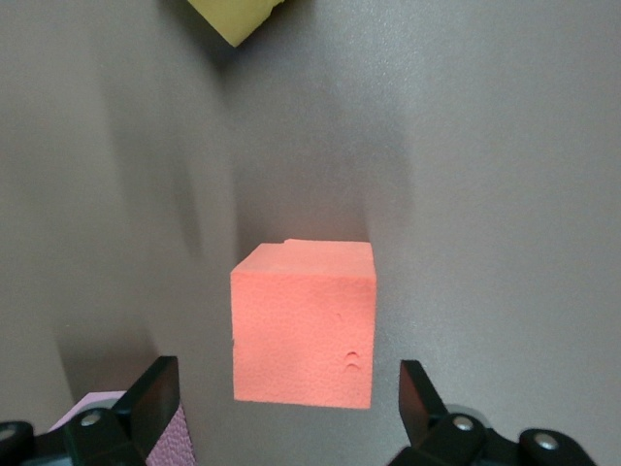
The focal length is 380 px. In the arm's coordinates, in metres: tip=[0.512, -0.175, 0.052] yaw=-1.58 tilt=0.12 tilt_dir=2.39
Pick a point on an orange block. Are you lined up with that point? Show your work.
Orange block: pixel (303, 295)
Where the gripper would land: (289, 379)
Gap right in the picture ≈ 0.008 m
Gap up in the picture ≈ 0.039 m
Picture right, in the arm's axes = (cos(yaw), sin(yaw)) = (cos(-1.58), sin(-1.58)) = (-0.009, -1.000)
Picture up, in the arm's axes = (-sin(yaw), cos(yaw)) = (1.000, -0.009)
Move = gap right × picture right + gap up × picture up = 0.008 × (-0.009, -1.000) + 0.039 × (1.000, -0.009) = (0.039, -0.008) m
Goal = tip + move = (0.512, -0.175) + (0.039, -0.008) = (0.551, -0.183) m
Length of the move = √(0.039² + (-0.008)²) = 0.040 m
Lined up (within 0.02 m)? 0.040 ≥ 0.02, so no
